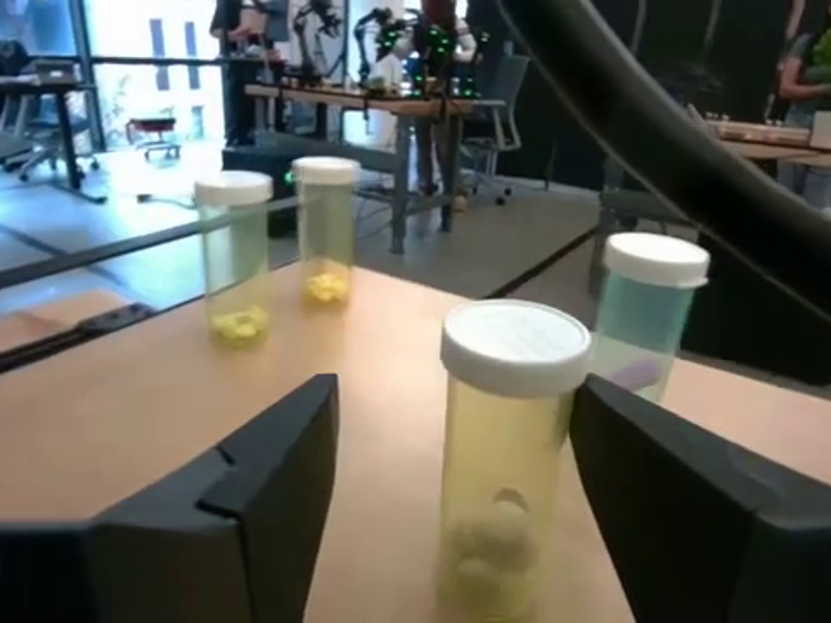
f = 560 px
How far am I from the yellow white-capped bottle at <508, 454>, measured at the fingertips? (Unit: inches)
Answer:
0.5 inches.
